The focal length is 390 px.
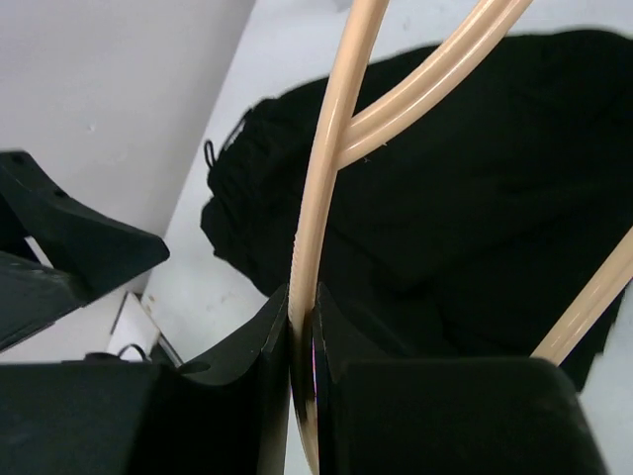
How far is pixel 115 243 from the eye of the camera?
0.668ft

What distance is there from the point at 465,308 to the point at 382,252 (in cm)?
6.4

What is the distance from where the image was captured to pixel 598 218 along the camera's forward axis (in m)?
0.20

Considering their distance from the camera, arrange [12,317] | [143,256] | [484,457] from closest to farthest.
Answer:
[484,457], [12,317], [143,256]

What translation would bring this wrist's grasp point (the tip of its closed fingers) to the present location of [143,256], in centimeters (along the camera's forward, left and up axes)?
(5.4, 8.6, 1.1)

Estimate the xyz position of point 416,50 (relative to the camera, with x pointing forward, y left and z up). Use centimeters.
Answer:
(31.6, -8.0, 15.4)

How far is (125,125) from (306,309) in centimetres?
74.5

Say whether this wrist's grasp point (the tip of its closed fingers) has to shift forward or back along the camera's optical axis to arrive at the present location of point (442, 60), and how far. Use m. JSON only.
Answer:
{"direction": "back", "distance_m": 0.064}

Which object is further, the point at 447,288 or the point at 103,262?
the point at 447,288

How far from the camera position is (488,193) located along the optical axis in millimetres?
219

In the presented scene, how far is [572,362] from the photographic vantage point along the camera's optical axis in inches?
8.46

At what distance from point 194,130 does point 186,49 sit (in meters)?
0.15

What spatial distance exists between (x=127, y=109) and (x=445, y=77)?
0.76m

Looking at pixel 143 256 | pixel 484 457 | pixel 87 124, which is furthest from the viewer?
pixel 87 124

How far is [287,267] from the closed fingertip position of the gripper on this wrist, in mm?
243

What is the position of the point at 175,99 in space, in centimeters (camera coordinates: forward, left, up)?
(76.4, 28.1, 27.7)

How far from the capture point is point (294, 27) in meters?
0.59

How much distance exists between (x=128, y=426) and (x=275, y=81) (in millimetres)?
607

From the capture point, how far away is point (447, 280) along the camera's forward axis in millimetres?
240

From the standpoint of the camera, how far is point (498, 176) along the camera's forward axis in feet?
0.73

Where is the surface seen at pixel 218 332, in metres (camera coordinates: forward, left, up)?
(0.516, 0.133, -0.121)

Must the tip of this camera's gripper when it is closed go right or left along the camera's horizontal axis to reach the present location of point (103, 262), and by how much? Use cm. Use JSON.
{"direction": "left", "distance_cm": 11.0}

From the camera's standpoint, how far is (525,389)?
0.03m

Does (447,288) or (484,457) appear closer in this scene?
(484,457)

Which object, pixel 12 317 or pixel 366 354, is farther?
pixel 12 317

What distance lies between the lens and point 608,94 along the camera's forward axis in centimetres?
21.1

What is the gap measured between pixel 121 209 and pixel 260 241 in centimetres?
44.5
